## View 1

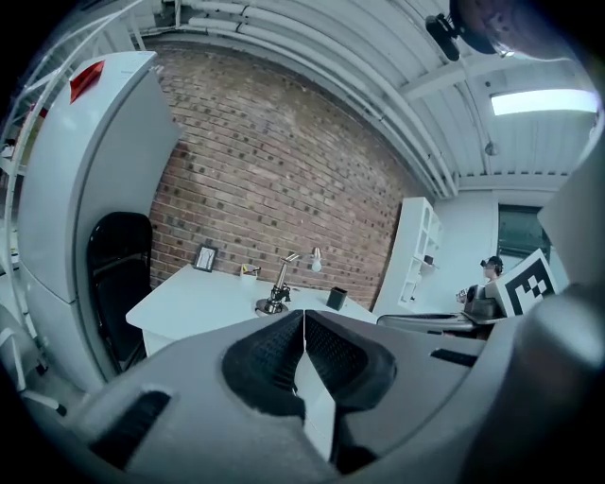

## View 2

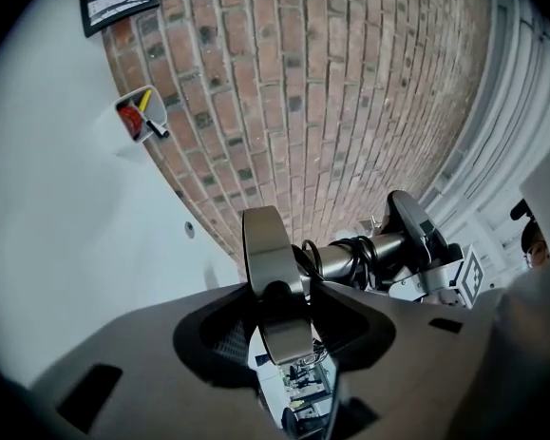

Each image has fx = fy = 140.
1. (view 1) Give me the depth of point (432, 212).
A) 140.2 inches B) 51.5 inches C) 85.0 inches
B
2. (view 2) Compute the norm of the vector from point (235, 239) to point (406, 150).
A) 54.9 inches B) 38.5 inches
B
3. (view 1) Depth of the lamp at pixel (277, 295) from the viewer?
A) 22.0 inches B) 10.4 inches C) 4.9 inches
A
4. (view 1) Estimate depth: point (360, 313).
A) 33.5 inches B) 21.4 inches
A
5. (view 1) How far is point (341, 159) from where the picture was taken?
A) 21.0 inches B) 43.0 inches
B
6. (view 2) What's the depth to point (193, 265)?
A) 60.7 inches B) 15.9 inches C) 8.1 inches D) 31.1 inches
B
